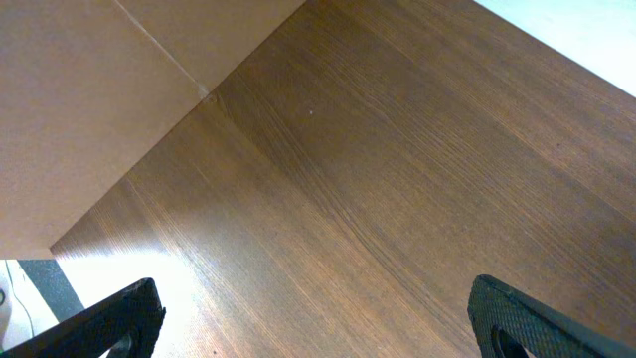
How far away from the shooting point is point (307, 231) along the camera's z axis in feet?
1.588

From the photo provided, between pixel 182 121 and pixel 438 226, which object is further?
pixel 182 121

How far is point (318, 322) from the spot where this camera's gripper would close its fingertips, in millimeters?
391

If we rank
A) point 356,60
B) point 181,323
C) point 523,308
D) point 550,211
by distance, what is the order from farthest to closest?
point 356,60 > point 181,323 > point 550,211 > point 523,308

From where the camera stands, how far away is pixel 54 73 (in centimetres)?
37.5

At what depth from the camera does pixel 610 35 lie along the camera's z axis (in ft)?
1.359

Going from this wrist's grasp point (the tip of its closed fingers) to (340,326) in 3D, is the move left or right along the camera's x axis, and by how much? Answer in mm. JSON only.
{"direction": "right", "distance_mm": 31}

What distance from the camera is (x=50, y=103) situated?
39.5cm

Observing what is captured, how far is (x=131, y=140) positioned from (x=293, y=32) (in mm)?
333

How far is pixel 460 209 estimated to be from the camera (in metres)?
0.453

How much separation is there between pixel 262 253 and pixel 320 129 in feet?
0.698

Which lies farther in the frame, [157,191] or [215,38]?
[157,191]

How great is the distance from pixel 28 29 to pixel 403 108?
1.539 feet

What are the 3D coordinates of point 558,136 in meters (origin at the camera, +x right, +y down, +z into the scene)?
(0.341, -0.061, 0.453)

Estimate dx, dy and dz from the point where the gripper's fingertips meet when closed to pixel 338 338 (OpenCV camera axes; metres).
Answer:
(0.028, 0.184, 0.345)

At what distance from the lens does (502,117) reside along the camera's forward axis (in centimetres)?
47.4

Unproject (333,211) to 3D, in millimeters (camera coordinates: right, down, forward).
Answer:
(22, 47, 485)

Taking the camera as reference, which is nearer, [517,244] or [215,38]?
[517,244]

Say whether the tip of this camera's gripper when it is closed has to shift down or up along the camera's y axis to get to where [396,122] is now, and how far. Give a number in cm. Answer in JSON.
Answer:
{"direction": "up", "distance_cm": 12.2}

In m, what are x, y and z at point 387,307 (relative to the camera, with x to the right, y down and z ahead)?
(0.093, 0.174, 0.438)

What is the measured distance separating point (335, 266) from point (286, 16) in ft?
1.448

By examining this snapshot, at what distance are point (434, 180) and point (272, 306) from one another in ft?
0.978

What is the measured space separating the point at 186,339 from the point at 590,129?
25.88 inches

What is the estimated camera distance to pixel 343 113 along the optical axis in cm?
52.1

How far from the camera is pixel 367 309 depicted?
44.2 cm

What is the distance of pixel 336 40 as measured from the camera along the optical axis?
557 millimetres

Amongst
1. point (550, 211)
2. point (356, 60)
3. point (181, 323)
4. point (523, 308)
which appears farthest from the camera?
point (356, 60)
